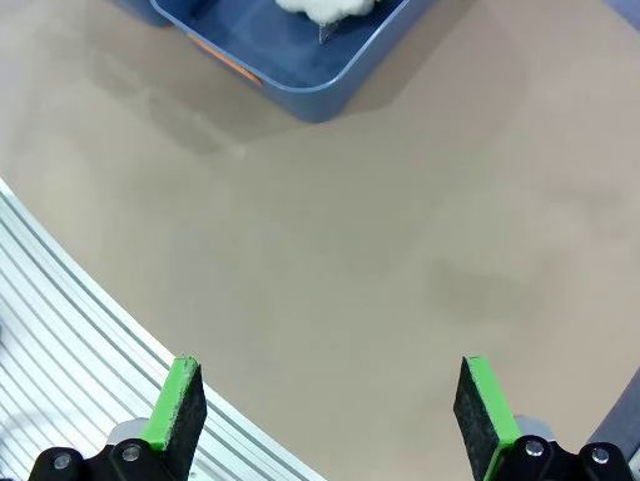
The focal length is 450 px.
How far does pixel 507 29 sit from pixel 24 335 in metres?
0.749

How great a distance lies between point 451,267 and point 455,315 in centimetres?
4.3

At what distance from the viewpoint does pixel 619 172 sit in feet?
1.275

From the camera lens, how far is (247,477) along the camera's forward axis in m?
0.532

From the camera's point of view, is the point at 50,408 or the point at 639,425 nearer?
the point at 50,408

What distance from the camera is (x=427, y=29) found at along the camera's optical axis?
0.411m

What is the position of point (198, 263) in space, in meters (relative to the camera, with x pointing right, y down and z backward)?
(-0.112, 0.021, -0.409)

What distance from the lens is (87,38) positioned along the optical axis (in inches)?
17.24

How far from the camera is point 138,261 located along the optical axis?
414 millimetres

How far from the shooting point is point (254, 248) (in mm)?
407

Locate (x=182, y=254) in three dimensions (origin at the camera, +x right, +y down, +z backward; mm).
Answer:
(-129, 13, -411)

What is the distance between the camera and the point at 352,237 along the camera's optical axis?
0.402m

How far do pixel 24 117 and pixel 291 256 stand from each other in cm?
35.6

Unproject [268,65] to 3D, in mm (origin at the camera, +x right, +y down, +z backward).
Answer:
(-48, -167, -409)

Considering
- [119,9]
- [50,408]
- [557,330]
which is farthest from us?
[50,408]

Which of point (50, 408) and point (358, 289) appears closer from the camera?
point (358, 289)

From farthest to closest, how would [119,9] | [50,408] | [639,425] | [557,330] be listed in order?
[639,425], [50,408], [119,9], [557,330]

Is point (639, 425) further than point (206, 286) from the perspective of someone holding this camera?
Yes

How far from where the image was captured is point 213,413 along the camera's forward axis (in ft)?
1.767

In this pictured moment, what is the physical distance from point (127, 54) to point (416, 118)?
31.0cm

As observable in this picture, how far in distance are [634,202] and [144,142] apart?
0.499 m

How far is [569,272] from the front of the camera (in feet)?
1.267

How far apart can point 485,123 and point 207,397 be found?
45.3 cm
